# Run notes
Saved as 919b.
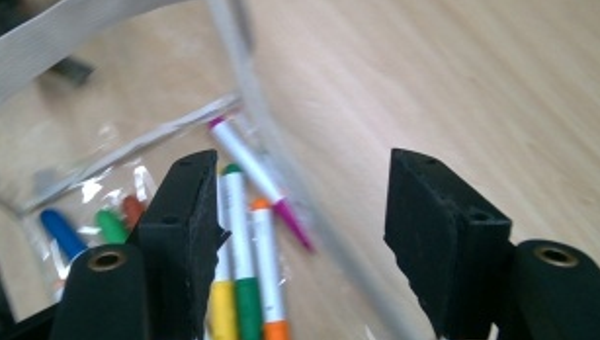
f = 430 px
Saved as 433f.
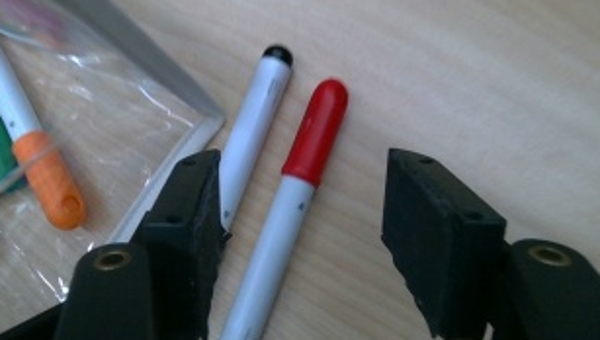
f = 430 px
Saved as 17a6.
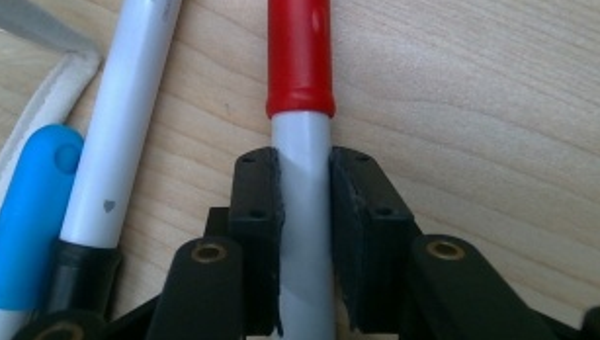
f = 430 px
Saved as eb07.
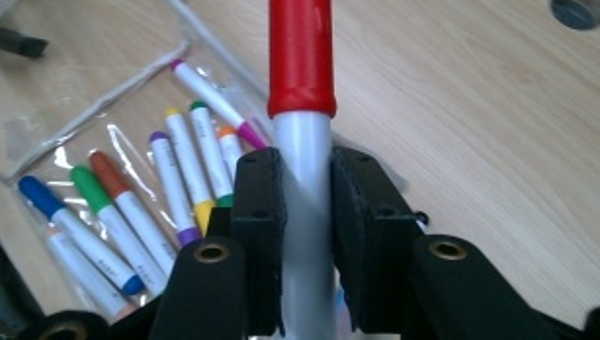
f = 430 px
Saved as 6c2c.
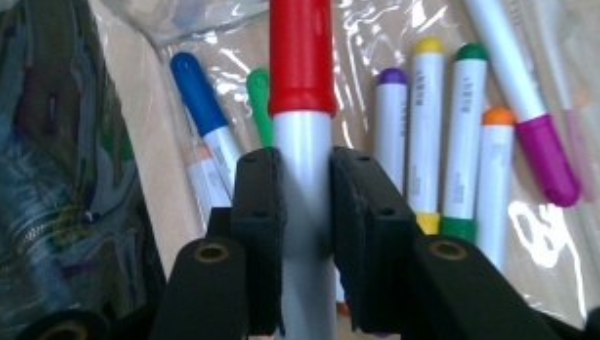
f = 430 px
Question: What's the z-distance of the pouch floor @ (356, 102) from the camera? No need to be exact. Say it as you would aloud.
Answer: twenty-three centimetres

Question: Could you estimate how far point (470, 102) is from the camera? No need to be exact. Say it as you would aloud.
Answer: twenty-two centimetres

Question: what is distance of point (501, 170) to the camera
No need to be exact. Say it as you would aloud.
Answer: twenty-two centimetres

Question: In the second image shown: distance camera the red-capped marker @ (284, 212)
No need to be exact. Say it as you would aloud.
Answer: eighteen centimetres

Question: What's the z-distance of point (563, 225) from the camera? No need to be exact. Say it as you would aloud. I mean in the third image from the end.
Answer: eleven centimetres

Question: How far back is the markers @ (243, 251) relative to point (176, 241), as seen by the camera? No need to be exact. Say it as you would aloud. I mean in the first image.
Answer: twenty-four centimetres

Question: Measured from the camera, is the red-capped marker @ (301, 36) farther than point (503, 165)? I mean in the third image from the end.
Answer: no

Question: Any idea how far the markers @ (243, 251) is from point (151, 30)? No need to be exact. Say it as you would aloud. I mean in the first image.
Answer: twenty-three centimetres

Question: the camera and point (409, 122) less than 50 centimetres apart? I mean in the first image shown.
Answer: yes

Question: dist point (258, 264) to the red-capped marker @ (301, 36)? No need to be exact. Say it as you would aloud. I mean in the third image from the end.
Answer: five centimetres

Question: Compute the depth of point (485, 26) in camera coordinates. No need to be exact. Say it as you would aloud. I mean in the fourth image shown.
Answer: forty centimetres

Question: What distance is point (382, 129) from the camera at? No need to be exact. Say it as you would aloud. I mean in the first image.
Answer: thirty-seven centimetres

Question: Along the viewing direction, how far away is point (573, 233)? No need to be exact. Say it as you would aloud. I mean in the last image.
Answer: twenty-three centimetres

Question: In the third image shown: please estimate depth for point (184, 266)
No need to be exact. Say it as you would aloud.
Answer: six centimetres

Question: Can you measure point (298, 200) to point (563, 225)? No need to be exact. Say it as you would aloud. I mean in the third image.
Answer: seven centimetres

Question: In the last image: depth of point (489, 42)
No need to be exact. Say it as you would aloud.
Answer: twenty-two centimetres

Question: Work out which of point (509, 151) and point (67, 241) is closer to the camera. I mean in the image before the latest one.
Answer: point (67, 241)

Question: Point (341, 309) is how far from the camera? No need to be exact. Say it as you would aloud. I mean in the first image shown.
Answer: thirty-one centimetres

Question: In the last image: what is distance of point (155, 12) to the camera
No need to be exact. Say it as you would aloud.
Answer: twenty-three centimetres

